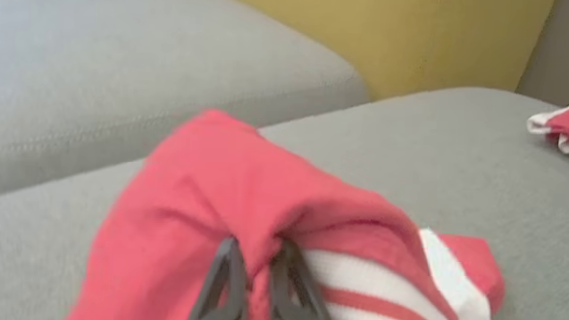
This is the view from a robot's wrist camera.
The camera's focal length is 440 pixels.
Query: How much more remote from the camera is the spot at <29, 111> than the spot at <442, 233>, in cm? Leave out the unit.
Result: 18
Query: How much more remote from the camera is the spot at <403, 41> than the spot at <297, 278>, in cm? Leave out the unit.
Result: 60
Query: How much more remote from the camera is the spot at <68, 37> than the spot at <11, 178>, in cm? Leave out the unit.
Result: 18
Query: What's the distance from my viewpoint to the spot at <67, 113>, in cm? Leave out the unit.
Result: 47
